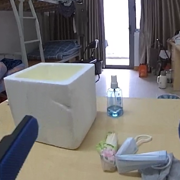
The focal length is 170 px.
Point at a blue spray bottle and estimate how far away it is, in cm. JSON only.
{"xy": [115, 98], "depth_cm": 48.3}
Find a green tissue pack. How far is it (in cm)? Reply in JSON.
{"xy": [108, 152], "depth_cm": 29.4}
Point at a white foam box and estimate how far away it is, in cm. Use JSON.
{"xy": [52, 101], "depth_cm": 31.9}
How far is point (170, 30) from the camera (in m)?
3.408
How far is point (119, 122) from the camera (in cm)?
46.3
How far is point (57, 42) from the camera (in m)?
3.735
